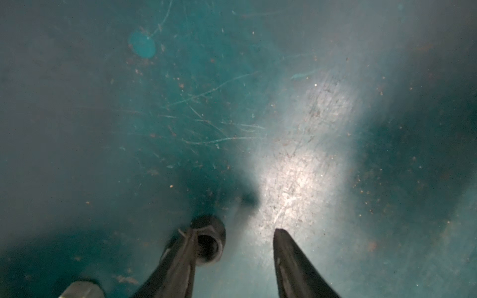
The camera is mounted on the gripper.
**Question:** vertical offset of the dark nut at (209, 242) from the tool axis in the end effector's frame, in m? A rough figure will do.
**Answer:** down by 0.01m

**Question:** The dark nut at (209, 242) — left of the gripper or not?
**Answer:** yes

